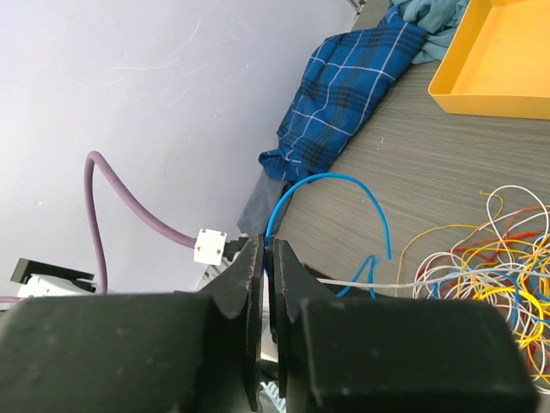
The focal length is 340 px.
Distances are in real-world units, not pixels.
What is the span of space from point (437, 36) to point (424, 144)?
19.1 cm

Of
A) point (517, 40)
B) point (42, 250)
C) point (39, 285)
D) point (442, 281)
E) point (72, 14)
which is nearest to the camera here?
point (39, 285)

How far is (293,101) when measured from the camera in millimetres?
821

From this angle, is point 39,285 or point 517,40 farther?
point 517,40

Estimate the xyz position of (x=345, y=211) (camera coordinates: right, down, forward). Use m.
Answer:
(0.126, 0.009, 0.617)

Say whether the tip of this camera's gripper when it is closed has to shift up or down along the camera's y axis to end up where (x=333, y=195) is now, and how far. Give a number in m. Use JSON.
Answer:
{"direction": "up", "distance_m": 0.038}

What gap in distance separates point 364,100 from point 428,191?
0.211 metres

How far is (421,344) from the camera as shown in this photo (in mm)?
31

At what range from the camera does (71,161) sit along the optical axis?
2.091 feet

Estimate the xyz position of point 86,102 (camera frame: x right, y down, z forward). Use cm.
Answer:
(-35.3, -19.2, 61.9)

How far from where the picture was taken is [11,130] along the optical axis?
57.6cm

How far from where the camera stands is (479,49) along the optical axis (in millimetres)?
527

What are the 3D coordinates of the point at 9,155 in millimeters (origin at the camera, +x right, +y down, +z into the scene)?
(-469, -89, 585)

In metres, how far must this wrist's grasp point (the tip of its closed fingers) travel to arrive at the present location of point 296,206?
0.569

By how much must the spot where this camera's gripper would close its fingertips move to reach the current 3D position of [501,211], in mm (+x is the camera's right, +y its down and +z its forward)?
(293, -12, 280)

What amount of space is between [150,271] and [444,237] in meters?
0.636

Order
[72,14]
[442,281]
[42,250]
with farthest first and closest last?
[42,250] → [72,14] → [442,281]

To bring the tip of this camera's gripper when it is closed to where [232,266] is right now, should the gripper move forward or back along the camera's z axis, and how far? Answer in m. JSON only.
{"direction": "back", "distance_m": 0.044}

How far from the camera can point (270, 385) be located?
598 mm

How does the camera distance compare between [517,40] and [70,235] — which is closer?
[517,40]

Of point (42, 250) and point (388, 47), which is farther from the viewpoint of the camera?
point (42, 250)

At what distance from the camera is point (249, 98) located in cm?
78.4

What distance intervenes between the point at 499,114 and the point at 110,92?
25.84 inches

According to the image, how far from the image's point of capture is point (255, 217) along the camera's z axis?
0.772m

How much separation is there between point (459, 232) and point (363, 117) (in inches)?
10.97

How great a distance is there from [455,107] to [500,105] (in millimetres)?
68

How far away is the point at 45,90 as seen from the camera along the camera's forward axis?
1.907ft
